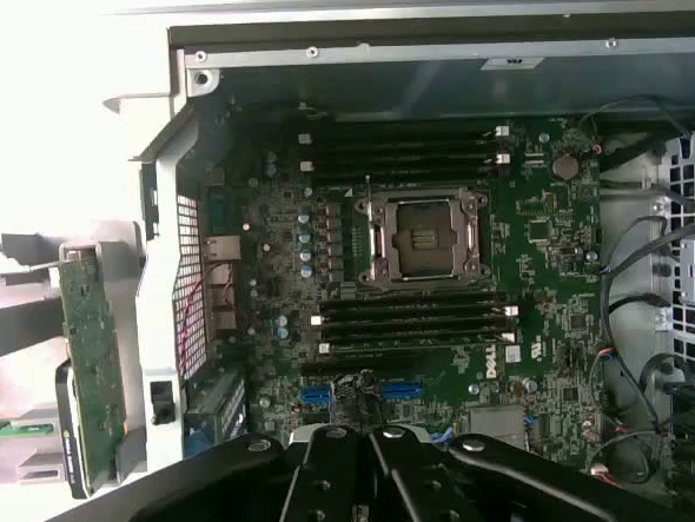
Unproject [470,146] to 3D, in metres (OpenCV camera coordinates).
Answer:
(0.094, -0.088, 0.357)

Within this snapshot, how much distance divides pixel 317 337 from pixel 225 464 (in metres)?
0.265

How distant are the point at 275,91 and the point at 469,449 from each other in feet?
0.722

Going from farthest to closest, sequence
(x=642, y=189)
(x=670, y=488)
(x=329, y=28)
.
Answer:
(x=642, y=189), (x=670, y=488), (x=329, y=28)

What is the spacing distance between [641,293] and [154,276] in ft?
1.229

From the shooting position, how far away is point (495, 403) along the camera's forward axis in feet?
1.218

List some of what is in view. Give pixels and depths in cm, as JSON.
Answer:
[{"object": "gpu", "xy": [88, 358], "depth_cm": 30.6}, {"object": "motherboard", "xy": [547, 242], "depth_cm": 36.9}]

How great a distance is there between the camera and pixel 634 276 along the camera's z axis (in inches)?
15.18

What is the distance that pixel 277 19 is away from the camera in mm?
363

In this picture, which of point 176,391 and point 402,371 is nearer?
point 176,391

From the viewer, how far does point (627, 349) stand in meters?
0.388

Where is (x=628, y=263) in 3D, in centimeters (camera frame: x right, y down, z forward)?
(20.5, 0.2, 34.1)

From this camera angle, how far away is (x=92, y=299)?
317 mm

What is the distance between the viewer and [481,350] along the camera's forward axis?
1.211 ft

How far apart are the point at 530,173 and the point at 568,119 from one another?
2.06 inches

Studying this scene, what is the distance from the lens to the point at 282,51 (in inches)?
8.03

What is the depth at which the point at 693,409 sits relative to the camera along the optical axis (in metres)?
0.318

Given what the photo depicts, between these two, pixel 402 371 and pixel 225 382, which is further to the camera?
pixel 402 371
